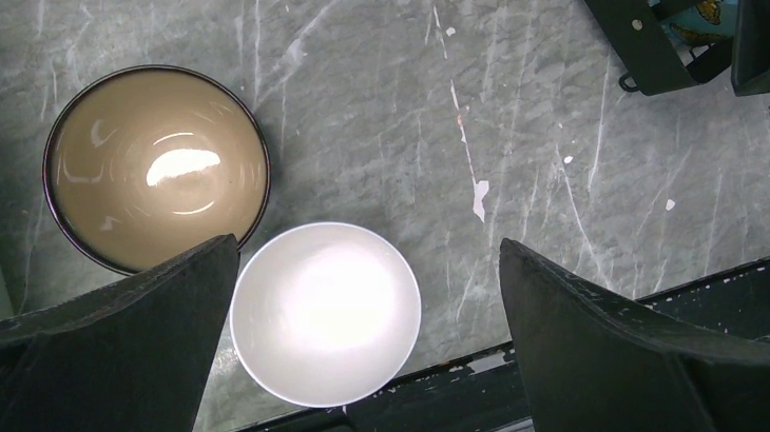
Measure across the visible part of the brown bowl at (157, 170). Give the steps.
Actual span ≈ 12.2 cm
Edges: (45, 192), (262, 137)
Span in the image = √((262 - 45)² + (192 - 137)²) = 224 px
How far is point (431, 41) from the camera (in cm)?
35.3
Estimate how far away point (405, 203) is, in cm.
35.4
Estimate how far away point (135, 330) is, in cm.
8.9
